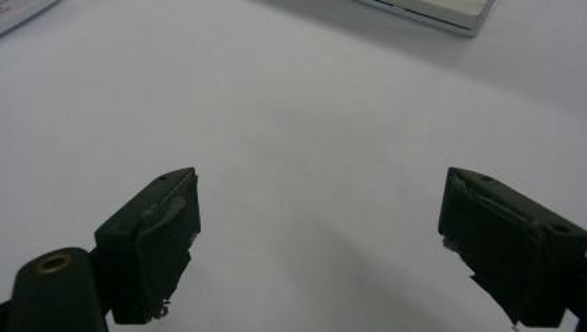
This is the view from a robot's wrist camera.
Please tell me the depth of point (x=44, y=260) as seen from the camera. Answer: I'd say 6 centimeters.
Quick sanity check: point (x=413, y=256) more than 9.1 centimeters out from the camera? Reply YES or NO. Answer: YES
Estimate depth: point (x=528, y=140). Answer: Around 17 centimeters.
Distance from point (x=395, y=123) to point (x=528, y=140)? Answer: ~7 centimeters
